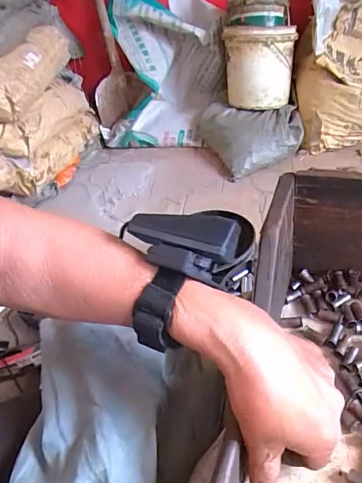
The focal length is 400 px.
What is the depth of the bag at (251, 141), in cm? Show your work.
Edge pixels: (199, 134), (303, 134)
Actual span ≈ 38.2 cm
Apparent span = 303 − 199 = 104 px
Distance from the camera = focal length × actual span / apparent span = 400 × 38.2 / 104 = 146.9 cm
